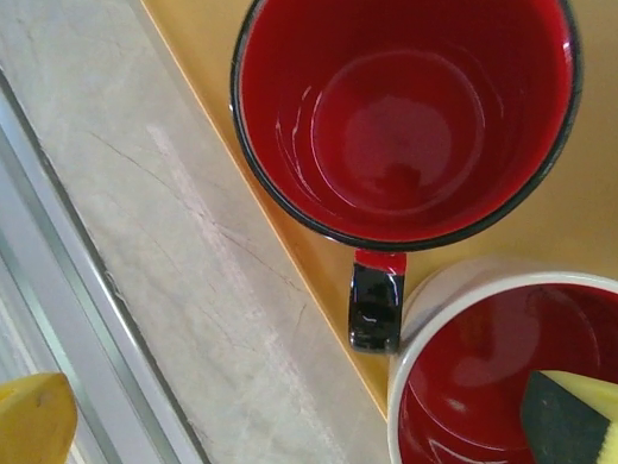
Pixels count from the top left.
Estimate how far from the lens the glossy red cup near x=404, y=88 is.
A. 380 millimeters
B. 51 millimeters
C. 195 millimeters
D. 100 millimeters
C
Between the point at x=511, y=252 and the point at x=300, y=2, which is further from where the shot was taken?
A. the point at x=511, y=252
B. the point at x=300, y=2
A
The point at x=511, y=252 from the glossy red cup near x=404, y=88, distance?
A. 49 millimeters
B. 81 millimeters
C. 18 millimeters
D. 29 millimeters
B
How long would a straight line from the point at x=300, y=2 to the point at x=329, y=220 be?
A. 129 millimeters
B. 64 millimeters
B
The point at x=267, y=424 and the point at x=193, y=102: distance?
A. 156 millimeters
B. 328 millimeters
A
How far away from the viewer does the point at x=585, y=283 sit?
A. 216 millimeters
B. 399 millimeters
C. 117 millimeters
C
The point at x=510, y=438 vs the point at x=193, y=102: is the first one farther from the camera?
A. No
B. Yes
A
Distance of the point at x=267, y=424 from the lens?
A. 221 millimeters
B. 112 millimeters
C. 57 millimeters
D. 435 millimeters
A
